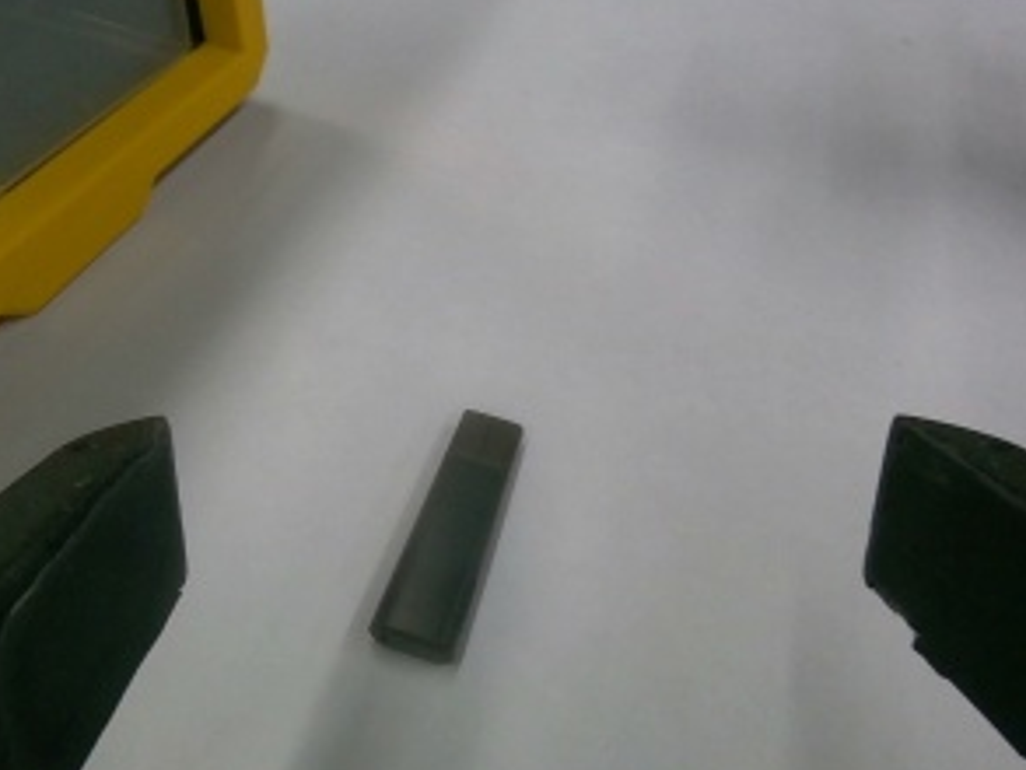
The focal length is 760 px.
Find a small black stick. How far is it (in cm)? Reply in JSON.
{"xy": [449, 533], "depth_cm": 17.1}
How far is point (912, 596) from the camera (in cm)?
8.5
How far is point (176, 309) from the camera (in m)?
0.213
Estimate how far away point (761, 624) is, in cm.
16.9
